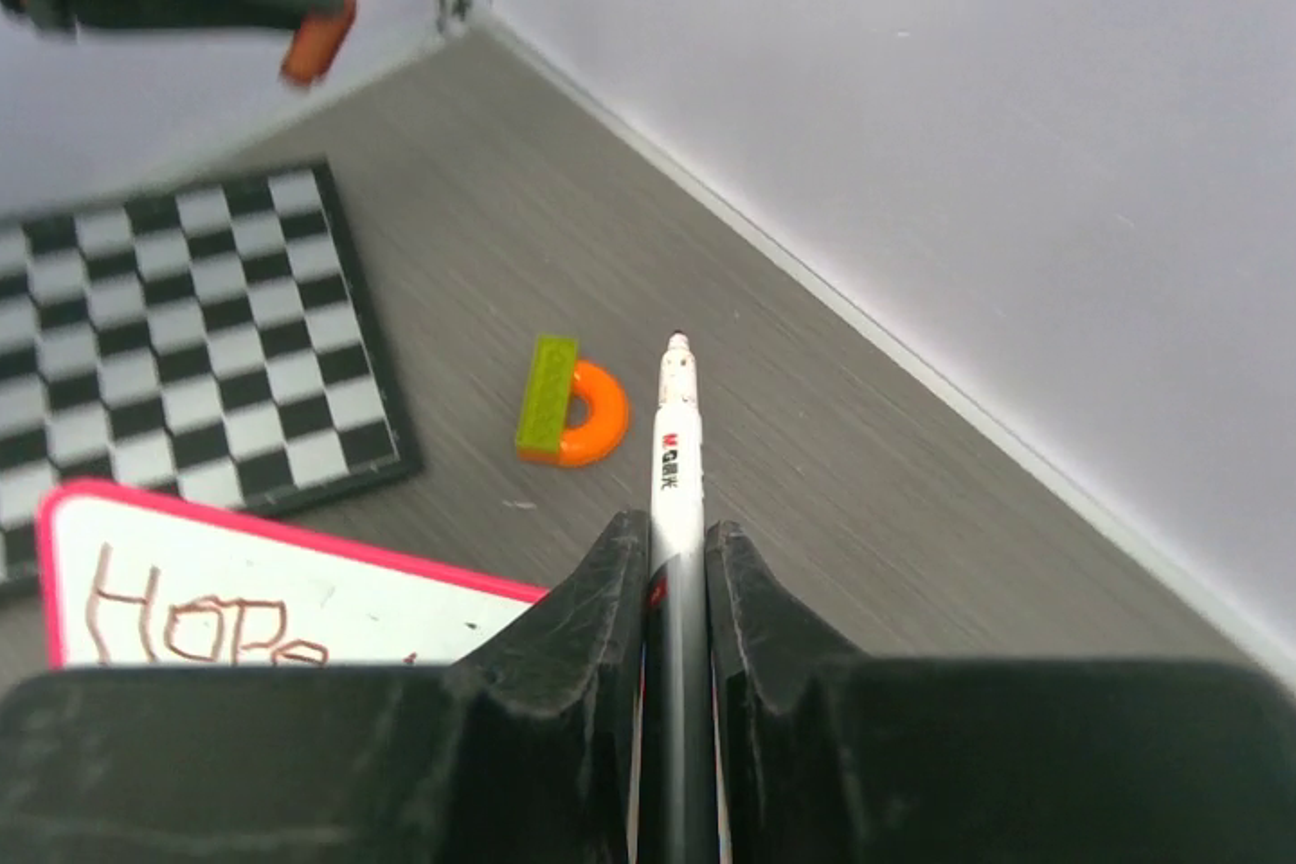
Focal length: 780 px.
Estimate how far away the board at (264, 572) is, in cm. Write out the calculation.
True size ~ 19.0 cm
Edge pixels: (42, 574), (470, 571)
Size in the image = sqrt((470 - 42)**2 + (574 - 571)**2) = 428 px
Depth = focal length * true size / size in the image = 780 * 19.0 / 428 = 34.6 cm
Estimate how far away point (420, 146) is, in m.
0.728
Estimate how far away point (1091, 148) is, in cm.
49.9
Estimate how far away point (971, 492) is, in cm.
65.1
